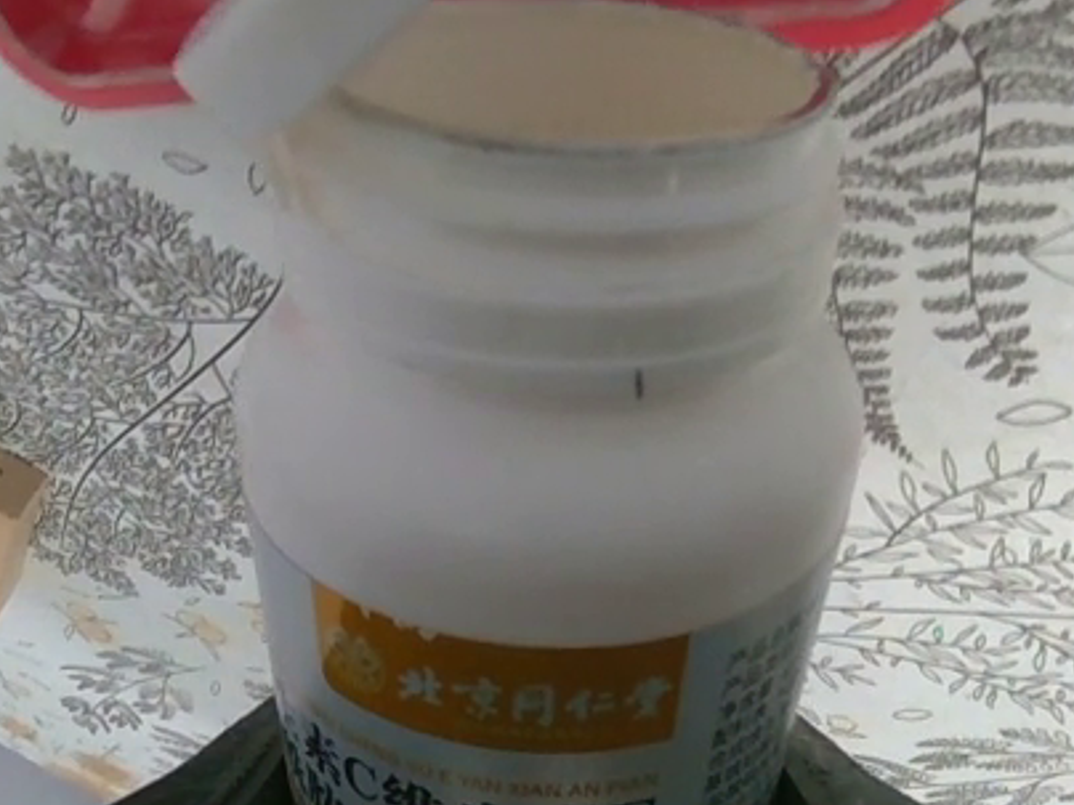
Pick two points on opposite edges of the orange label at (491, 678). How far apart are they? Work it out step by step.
Physical span ≈ 2.6 cm
Edge pixels: (321, 655), (679, 705)
Span in the image = √((679 − 321)² + (705 − 655)²) = 361 px
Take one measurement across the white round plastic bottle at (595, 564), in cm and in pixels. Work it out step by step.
Physical span ≈ 4.2 cm
Edge pixels: (259, 564), (828, 564)
Span in the image = 828 − 259 = 569 px
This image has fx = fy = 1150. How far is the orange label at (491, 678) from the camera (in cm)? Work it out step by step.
Distance = focal length × physical span ÷ span in the image = 1150 × 2.6 ÷ 361 = 8.3 cm
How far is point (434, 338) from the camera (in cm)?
7.0
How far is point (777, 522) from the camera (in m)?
0.077
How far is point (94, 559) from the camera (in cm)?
29.3
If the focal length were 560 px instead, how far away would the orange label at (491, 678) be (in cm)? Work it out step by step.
Distance = focal length × physical span ÷ span in the image = 560 × 2.6 ÷ 361 = 4.0 cm
